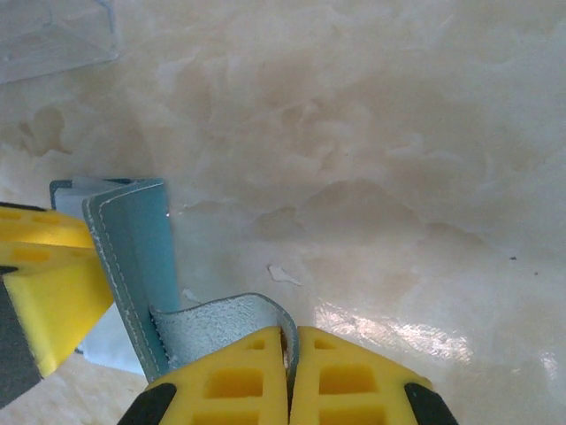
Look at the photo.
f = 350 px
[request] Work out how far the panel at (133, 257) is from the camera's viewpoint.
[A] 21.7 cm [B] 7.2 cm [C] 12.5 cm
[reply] [C]
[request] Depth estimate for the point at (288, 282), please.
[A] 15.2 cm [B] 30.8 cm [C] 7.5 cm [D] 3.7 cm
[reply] [A]
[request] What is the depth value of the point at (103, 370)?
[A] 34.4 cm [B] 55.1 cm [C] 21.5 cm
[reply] [C]
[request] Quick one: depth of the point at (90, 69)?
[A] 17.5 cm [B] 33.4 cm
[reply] [A]
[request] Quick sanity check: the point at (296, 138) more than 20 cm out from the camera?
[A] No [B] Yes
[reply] [A]
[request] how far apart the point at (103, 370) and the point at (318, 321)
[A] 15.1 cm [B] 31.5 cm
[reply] [A]
